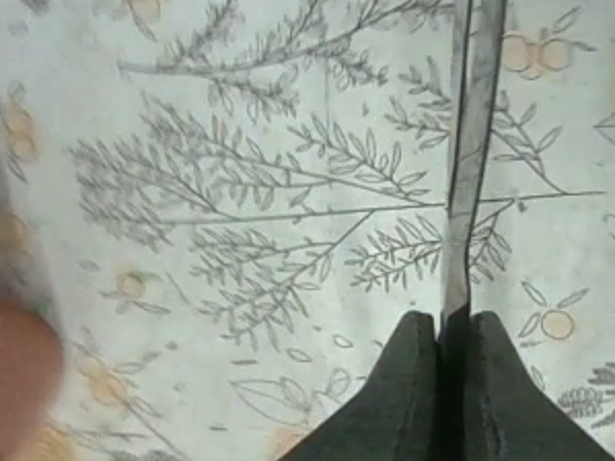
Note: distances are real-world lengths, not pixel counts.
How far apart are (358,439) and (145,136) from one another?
0.19 meters

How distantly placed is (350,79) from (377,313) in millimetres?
70

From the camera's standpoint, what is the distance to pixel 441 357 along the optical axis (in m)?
0.12

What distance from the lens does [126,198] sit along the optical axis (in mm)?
277

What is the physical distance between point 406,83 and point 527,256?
5.7 cm

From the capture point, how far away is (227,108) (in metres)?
0.26

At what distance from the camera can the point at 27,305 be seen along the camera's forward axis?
30.6 centimetres

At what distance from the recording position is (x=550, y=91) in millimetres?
220

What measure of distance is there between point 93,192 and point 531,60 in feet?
0.45

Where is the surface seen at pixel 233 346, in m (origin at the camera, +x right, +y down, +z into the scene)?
(-0.022, 0.036, 0.284)

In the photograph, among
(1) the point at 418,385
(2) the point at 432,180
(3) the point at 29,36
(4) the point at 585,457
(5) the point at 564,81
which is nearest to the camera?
(4) the point at 585,457

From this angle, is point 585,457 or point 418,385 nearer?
point 585,457

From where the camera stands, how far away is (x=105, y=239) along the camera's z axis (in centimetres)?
28.6

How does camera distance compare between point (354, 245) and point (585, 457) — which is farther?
point (354, 245)

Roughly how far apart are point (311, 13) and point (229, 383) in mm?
121

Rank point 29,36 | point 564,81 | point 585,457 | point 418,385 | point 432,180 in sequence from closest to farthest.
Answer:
point 585,457, point 418,385, point 564,81, point 432,180, point 29,36

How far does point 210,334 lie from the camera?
0.29 meters

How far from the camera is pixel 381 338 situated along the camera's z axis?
0.27m

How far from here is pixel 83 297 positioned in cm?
29.7

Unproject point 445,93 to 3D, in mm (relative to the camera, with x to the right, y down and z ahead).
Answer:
(37, -36, 230)

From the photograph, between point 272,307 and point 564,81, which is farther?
point 272,307

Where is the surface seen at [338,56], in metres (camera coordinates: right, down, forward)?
(0.009, -0.046, 0.237)

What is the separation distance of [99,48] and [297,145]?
0.06 meters
